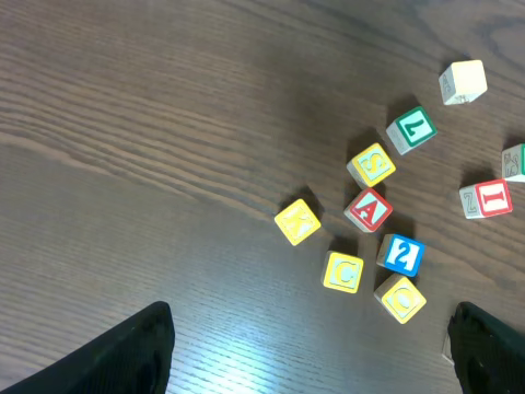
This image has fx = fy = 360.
**Question:** Which direction, left or right, would a camera pan that heads away from the block located at (x=463, y=78)?
**Answer:** Left

**Question:** Which direction, left or right in the image, do you nudge the block located at (x=463, y=78) to move it farther from the yellow cube located at (x=298, y=222)?
**Answer:** Right

**Question:** A scanner reads this picture one horizontal line at a time, beginning with the top line. Which of the block located at (x=463, y=78) or the yellow cube located at (x=298, y=222) does it reach first?
**Answer:** The block

